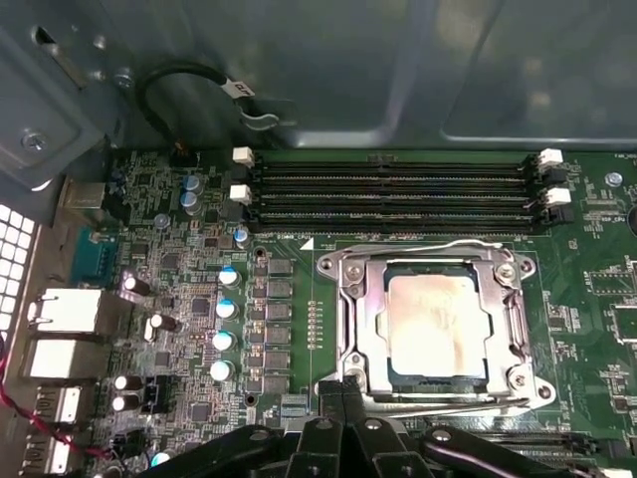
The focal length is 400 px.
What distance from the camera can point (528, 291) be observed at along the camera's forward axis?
182mm

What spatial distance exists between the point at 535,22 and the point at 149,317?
0.192 metres

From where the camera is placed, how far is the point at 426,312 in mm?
172

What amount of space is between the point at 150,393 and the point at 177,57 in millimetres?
135

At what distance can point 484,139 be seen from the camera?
200 millimetres

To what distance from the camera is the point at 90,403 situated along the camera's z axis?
0.536ft

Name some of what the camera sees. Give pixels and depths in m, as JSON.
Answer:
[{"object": "locking lever", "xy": [458, 408], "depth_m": 0.165}, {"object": "closed cpu cover", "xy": [362, 319], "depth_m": 0.174}]

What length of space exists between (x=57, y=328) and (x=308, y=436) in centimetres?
11.0

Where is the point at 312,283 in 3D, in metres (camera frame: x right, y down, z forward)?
(-0.002, 0.019, 0.184)

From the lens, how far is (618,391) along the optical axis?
0.553 ft

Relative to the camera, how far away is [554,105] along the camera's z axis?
17.4 cm

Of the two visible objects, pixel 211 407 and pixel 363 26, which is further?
pixel 211 407

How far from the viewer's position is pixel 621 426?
16.4cm

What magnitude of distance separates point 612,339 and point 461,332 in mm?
71

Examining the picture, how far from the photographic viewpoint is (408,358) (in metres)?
0.166

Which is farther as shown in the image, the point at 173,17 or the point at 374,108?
the point at 374,108

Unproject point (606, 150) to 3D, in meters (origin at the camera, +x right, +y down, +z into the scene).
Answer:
(0.153, -0.049, 0.206)

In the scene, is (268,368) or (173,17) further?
(268,368)
